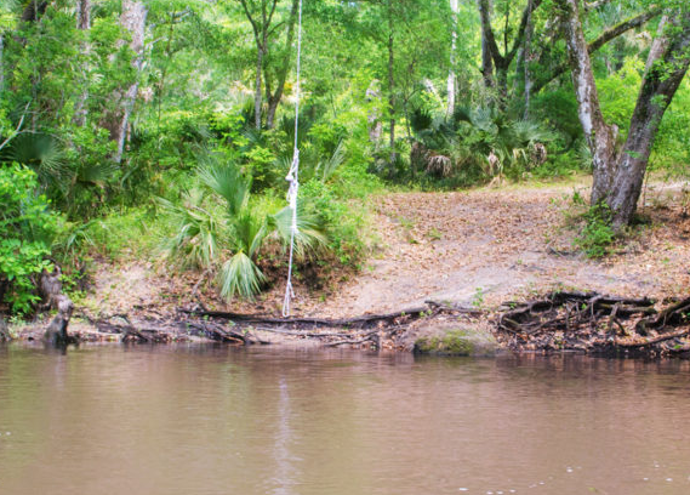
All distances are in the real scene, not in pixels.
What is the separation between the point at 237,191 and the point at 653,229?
6817 mm

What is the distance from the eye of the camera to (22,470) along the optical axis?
561 cm

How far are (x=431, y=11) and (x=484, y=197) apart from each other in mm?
6781

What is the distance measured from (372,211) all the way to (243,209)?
13.7 feet

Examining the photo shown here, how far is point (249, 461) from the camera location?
5887 millimetres

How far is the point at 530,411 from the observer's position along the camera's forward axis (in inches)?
309

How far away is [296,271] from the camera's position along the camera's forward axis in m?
15.0

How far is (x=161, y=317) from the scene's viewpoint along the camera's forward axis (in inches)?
553

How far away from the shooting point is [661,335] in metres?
12.6

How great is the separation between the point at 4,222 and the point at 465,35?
1869 cm

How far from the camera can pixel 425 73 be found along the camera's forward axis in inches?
1072

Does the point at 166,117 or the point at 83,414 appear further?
the point at 166,117

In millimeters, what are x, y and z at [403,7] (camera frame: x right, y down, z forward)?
(1503, -6174, 24775)

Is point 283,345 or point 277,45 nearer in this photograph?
point 283,345

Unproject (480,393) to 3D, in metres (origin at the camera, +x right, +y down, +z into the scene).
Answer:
(1.26, 1.35, 8.96)

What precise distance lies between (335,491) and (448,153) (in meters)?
18.5

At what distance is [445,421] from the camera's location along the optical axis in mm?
7388

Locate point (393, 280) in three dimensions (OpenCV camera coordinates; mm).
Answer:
(762, 517, 15133)

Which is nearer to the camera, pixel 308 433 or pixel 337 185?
pixel 308 433

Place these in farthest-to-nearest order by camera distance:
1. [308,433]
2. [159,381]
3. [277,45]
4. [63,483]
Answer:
[277,45] > [159,381] > [308,433] > [63,483]

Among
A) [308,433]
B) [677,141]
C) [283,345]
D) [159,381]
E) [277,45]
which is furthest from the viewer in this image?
[277,45]

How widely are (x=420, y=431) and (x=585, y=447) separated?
1.19 meters

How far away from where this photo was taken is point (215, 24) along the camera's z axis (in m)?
25.5
